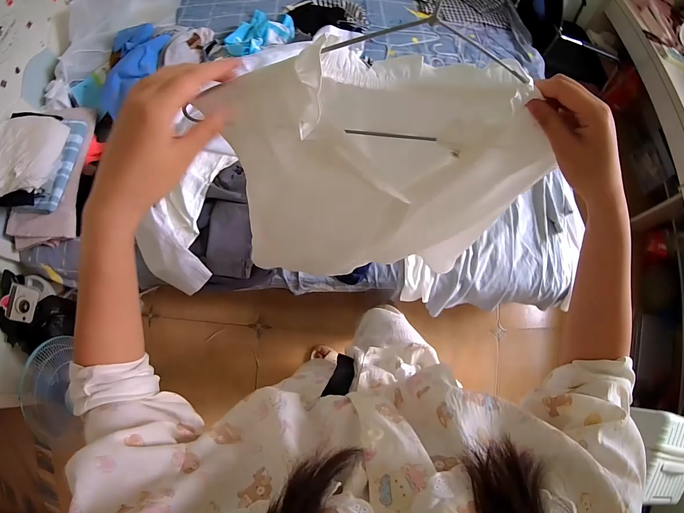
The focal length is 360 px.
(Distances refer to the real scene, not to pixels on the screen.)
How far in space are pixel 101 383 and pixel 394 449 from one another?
270 mm

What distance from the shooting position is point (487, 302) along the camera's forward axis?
3.443 feet

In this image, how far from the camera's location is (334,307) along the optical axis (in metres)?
1.459

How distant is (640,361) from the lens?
59.32 inches

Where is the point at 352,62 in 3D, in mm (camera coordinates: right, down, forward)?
(11, -152, 253)

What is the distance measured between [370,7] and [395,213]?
1226mm

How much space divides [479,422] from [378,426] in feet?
0.302

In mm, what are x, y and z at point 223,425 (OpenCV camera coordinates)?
(-118, 174, 320)

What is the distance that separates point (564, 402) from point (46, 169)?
1.348 m

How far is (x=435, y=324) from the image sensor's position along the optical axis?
139.8 centimetres

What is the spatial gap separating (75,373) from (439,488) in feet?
1.093

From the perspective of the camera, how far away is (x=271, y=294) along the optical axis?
143.4 centimetres

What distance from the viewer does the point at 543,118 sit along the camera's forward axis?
0.245m

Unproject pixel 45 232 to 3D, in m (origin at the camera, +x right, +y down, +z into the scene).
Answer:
(-1.021, -0.078, 0.920)

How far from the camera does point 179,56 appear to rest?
3.255ft

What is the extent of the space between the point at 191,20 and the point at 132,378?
4.928ft

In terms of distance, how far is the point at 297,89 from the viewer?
9.75 inches

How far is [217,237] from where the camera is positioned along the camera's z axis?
91.3 cm
